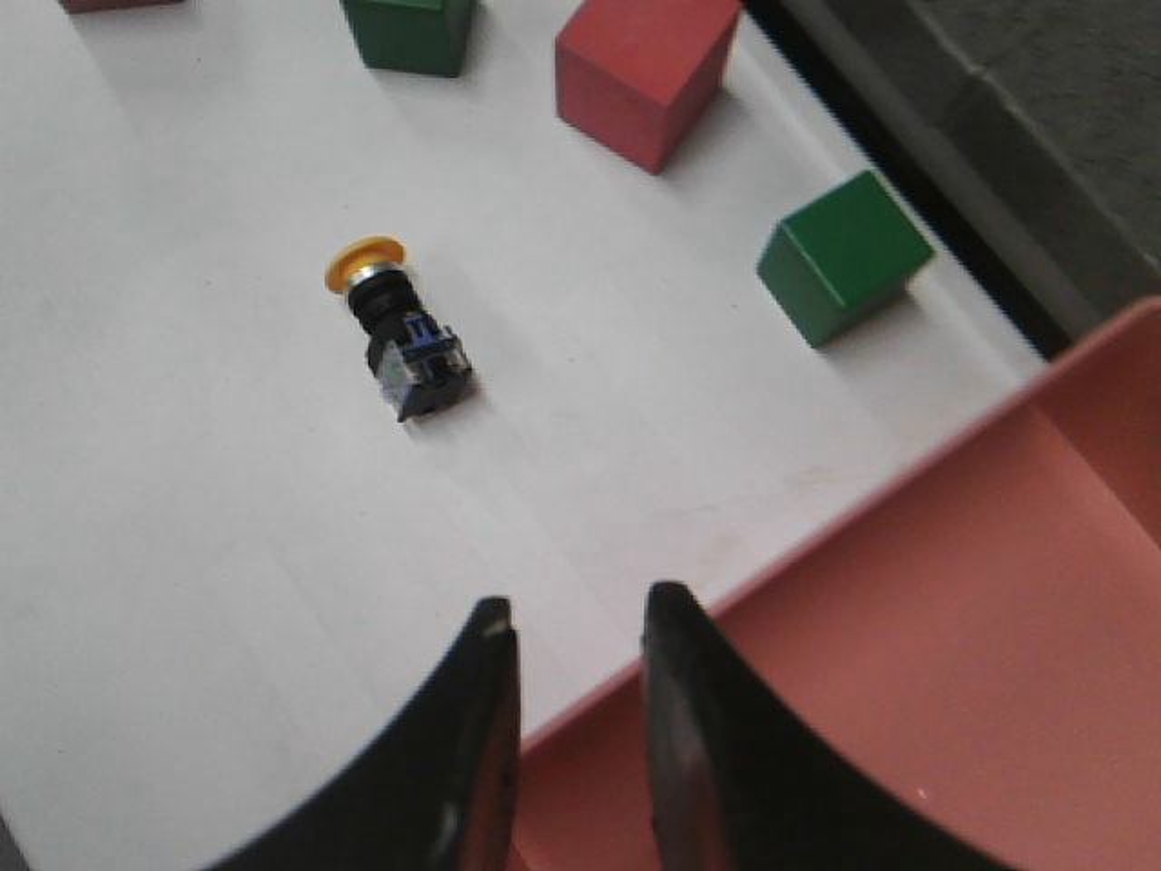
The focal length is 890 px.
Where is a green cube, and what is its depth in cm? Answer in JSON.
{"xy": [840, 258], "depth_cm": 37.6}
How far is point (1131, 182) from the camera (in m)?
0.334
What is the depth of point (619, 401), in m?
0.413
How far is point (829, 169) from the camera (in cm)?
43.9
